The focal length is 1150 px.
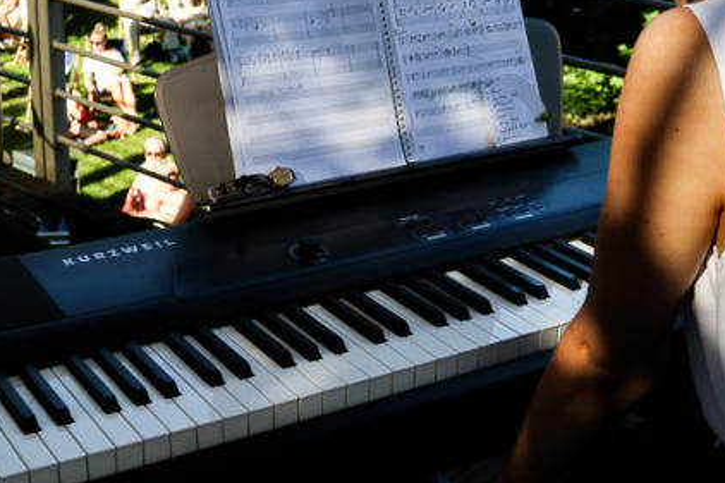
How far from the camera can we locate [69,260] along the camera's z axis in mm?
1523

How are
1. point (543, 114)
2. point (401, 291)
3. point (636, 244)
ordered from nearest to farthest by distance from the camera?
point (636, 244) → point (401, 291) → point (543, 114)

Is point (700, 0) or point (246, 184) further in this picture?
point (246, 184)

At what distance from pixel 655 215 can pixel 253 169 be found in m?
0.63

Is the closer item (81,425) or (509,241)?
(81,425)

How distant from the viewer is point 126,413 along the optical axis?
1296mm

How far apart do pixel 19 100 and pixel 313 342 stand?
13.0 m

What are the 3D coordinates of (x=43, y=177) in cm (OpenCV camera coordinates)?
(-110, -22, 391)

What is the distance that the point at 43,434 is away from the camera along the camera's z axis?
124 cm

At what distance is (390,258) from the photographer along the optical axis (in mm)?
1592

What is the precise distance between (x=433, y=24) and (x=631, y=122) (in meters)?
0.63

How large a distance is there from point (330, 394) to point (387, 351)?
11 cm

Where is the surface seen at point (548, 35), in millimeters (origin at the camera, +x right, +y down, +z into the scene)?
(312, -345, 1938)

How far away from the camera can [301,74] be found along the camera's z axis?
1622 millimetres

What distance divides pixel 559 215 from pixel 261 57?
513mm

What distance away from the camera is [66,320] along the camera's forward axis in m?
1.39

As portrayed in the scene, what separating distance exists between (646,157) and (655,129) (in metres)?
0.03

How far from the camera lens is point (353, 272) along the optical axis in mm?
1557

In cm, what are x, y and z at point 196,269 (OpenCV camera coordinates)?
(-22, 4, 152)

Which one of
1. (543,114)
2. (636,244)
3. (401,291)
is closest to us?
(636,244)

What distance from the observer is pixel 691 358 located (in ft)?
4.38

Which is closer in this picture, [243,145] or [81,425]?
[81,425]

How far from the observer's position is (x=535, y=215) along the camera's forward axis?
5.75ft
